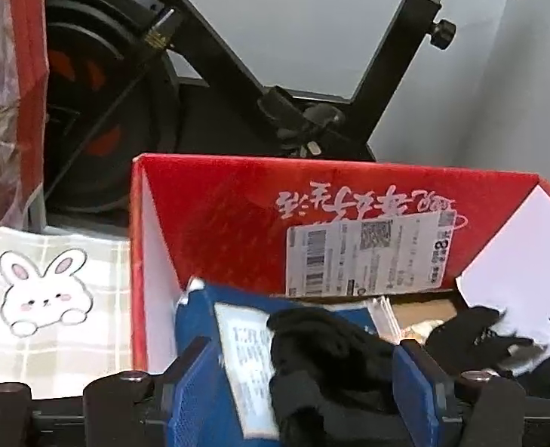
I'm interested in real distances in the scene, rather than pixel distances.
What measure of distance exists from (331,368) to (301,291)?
0.137 meters

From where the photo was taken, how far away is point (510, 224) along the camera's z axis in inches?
16.70

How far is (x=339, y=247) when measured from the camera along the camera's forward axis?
0.406 m

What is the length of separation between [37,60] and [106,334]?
652 millimetres

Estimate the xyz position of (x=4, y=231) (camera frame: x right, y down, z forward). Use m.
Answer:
(-0.238, 0.007, 0.457)

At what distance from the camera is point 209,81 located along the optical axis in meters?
1.016

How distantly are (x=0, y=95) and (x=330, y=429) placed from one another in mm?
747

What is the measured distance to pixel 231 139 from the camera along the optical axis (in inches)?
43.38

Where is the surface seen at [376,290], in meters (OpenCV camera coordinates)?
(0.079, 0.053, 0.438)

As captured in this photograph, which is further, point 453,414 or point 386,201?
point 386,201

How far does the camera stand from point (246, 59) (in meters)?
1.262

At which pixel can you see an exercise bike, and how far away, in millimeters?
(203,42), 978 millimeters

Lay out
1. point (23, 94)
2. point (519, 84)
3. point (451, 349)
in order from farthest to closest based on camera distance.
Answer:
point (519, 84)
point (23, 94)
point (451, 349)

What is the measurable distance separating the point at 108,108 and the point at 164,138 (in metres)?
0.131

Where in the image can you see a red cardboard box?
(334, 171)

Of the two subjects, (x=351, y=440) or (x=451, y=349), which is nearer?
(x=351, y=440)

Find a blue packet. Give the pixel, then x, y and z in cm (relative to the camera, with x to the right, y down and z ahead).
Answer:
[206,319], at (-3.9, 5.3, 31.1)

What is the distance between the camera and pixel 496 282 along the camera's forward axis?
41.8 cm

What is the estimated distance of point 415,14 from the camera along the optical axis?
0.907 metres

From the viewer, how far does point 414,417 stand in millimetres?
115
